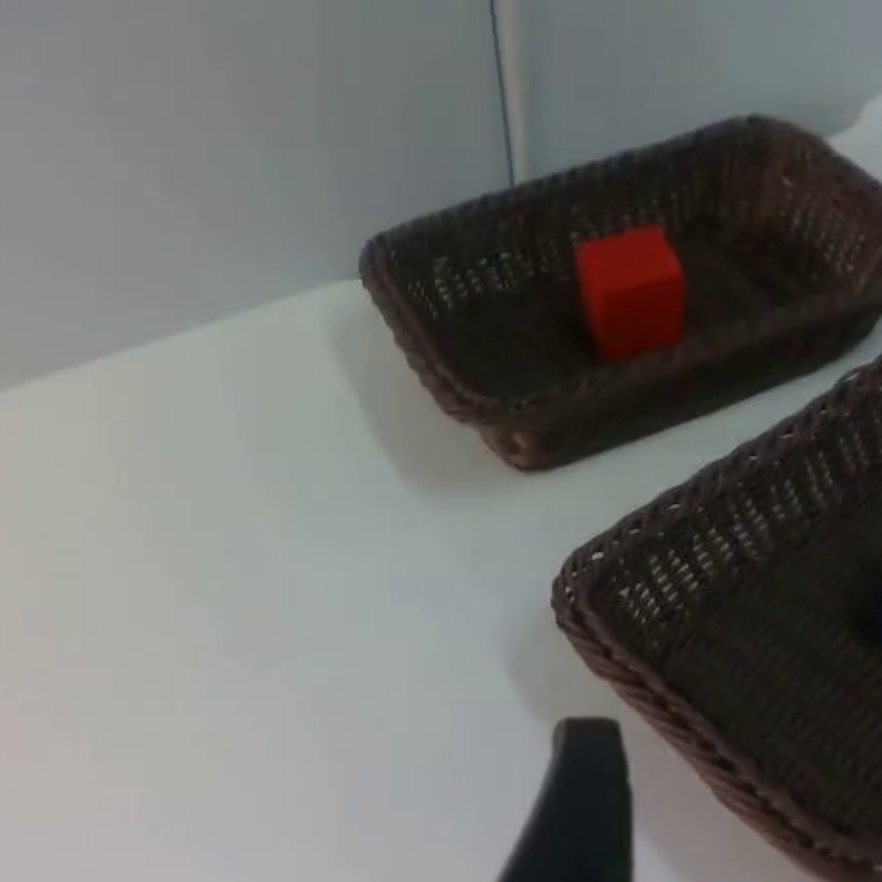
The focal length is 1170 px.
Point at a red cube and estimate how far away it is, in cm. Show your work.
Location: (633, 292)
Edges: (583, 305), (684, 280)
Span in pixels = sqrt((684 - 583)**2 + (305 - 280)**2) = 104 px
True span ~ 5.6 cm
Distance from the camera = focal length * true span / span in pixels = 1170 * 5.6 / 104 = 63.0 cm
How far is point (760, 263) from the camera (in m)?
0.73
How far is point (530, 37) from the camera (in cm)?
73.5
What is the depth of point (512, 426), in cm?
57.3
